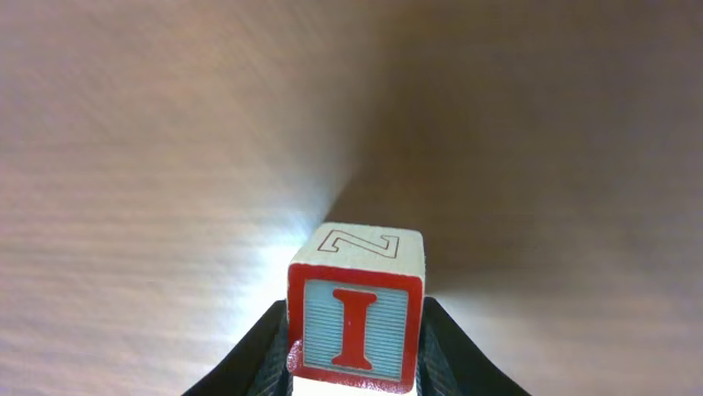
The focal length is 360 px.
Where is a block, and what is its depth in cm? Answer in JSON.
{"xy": [357, 265], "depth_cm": 8.0}
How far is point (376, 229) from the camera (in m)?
0.102
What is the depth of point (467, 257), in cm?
10.1
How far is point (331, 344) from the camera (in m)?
0.082
